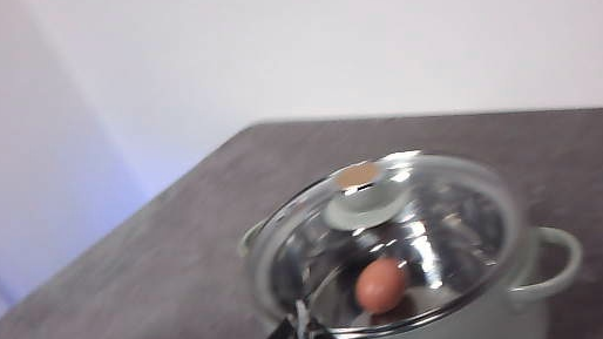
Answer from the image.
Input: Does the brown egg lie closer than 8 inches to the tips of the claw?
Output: no
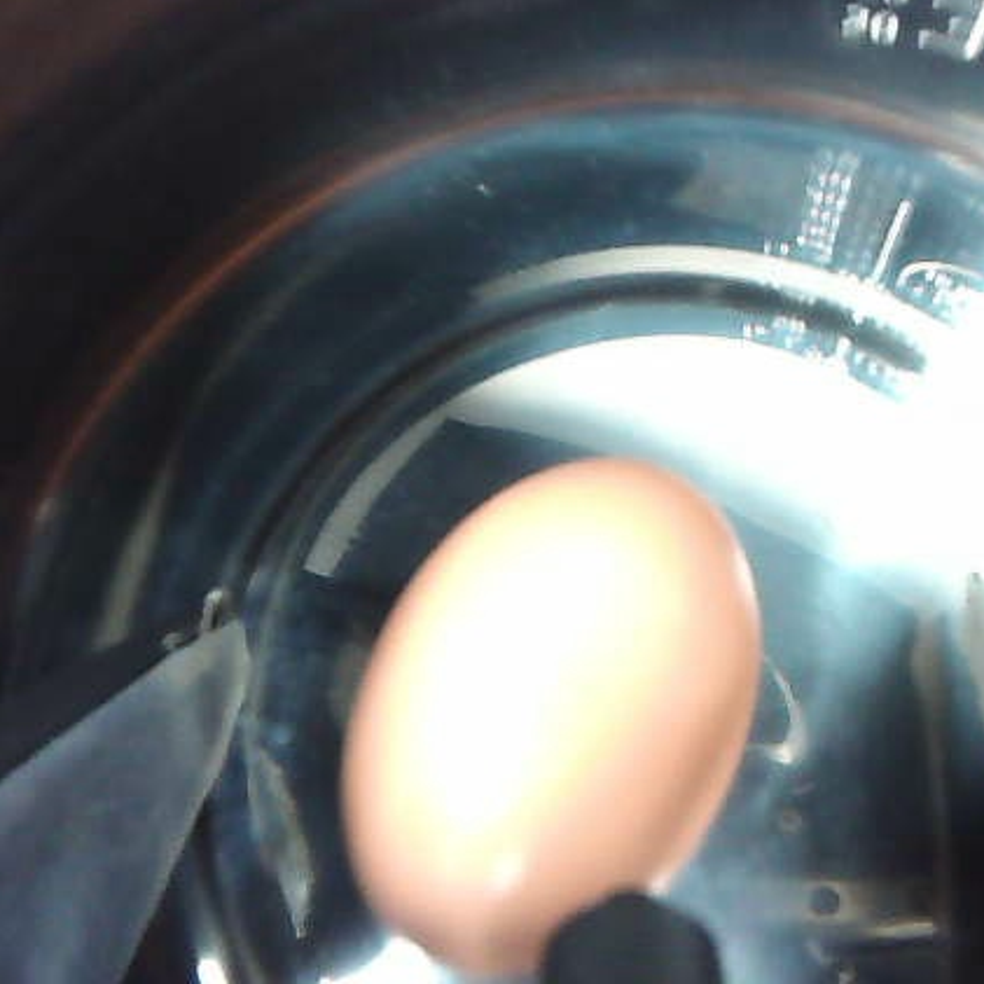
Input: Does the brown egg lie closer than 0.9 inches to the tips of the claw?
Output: no
